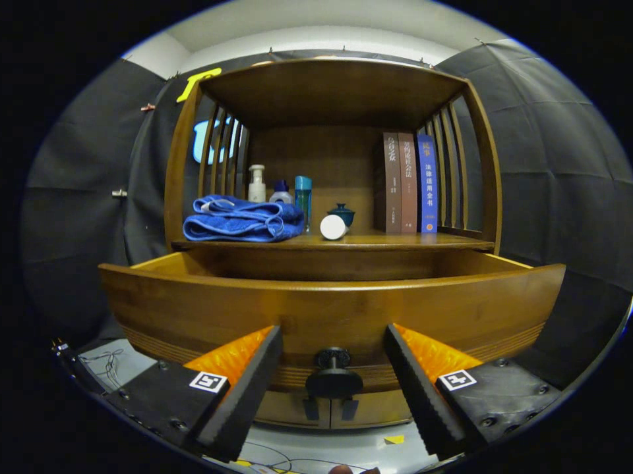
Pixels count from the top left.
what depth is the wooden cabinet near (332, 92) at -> 39.0 cm
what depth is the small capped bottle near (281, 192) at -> 52.6 cm
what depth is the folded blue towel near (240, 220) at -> 30.8 cm
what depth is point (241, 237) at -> 30.6 cm
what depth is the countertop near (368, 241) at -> 30.2 cm
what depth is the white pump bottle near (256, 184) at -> 50.8 cm
